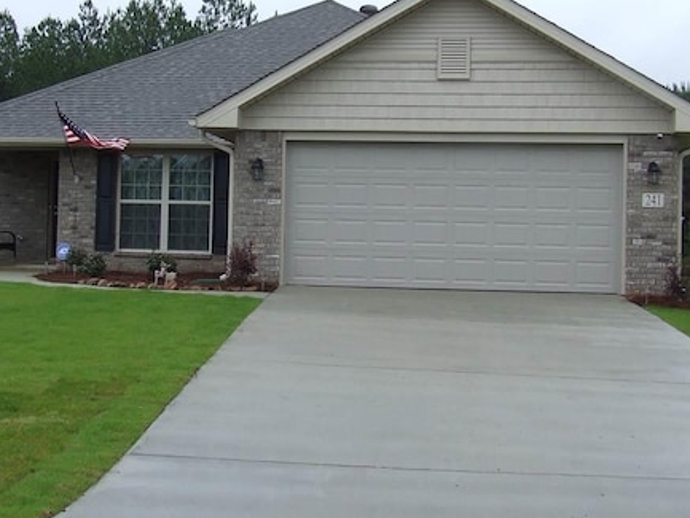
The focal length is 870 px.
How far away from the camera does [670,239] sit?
43.6ft

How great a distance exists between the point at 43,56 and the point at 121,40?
4.38m

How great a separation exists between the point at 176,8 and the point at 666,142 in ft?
140

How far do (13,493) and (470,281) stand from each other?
9.70m

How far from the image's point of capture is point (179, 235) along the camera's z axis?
15.4 meters

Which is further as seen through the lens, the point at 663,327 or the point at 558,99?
the point at 558,99

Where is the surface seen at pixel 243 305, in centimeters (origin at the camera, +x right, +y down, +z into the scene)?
(-137, 62, 1168)

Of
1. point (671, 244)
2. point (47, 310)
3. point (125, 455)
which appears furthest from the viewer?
point (671, 244)

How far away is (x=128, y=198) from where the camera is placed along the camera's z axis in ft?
50.8

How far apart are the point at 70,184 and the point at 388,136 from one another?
596 cm

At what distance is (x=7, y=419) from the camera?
6.25 m

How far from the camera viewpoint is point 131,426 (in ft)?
20.6

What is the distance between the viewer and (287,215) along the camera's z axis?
13814 mm

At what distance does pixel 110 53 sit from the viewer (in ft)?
154

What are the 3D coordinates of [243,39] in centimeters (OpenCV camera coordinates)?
(-238, -513, 2000)

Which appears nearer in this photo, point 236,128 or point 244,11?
point 236,128

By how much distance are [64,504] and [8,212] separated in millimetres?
14208

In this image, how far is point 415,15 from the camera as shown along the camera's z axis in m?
13.4

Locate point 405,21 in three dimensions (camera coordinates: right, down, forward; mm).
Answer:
(940, -3689, 13418)

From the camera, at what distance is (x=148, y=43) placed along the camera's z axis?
4893 cm

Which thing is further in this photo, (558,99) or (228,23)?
(228,23)

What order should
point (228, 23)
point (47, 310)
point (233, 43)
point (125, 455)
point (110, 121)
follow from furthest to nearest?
point (228, 23), point (233, 43), point (110, 121), point (47, 310), point (125, 455)

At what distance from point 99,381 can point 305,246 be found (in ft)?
22.0
